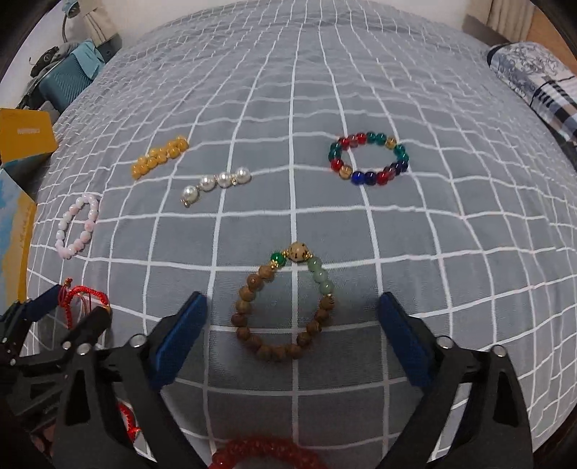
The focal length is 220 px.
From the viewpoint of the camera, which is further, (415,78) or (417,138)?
(415,78)

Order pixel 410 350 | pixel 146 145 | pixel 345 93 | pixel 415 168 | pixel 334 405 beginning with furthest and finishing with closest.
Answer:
pixel 345 93, pixel 146 145, pixel 415 168, pixel 334 405, pixel 410 350

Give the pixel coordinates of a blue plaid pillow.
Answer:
[541,83]

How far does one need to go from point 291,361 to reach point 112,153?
0.293m

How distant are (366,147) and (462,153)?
4.39 inches

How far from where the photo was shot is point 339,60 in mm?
286

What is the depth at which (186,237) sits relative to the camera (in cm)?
13.8

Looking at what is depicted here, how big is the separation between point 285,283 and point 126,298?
0.117 m

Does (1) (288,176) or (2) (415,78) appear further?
(2) (415,78)

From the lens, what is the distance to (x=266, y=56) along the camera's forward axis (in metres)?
0.303

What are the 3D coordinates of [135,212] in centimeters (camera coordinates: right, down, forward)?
(-13.1, -1.9, 15.0)

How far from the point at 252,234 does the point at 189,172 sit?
0.264 ft

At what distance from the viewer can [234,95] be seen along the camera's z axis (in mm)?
219

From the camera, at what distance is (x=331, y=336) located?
11.2 cm

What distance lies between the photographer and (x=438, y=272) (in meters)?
0.123

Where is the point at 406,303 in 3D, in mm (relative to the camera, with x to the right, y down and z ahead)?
(67, 40, 116)

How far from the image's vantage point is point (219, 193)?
0.501ft

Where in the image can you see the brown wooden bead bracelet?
[286,307]

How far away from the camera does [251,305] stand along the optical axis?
0.397 feet

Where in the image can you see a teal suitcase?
(65,86)
